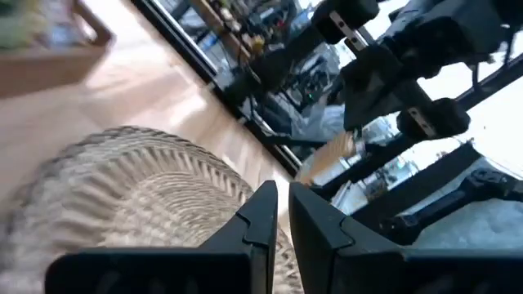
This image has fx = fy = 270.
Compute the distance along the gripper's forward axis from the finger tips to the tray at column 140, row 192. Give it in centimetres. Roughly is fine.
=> 12
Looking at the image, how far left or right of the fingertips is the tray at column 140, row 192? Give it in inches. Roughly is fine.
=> 5 left
